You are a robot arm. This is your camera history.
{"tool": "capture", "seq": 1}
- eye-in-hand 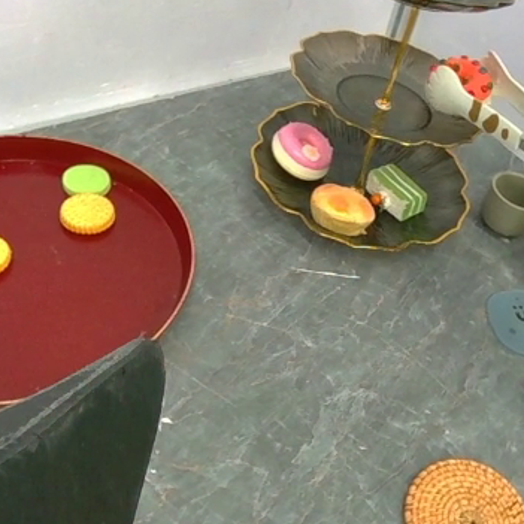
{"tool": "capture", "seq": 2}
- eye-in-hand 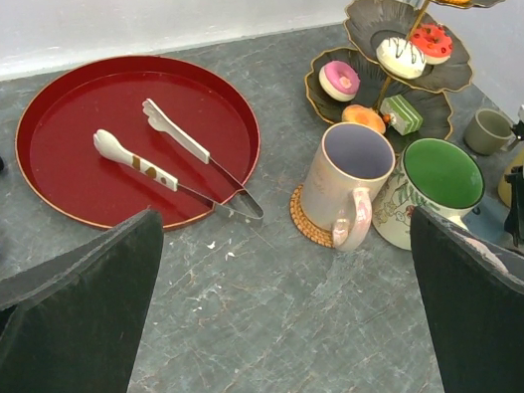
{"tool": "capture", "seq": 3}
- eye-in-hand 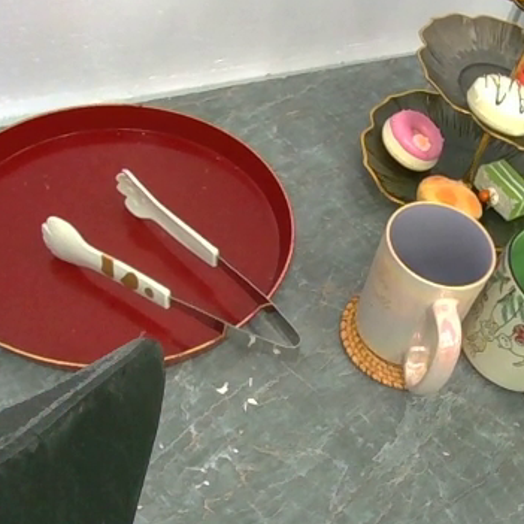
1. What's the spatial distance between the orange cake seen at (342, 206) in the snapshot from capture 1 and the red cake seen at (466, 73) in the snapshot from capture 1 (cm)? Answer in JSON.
{"result_cm": 17.4}
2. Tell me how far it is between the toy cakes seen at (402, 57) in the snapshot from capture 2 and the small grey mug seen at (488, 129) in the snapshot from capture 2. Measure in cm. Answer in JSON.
{"result_cm": 25.1}
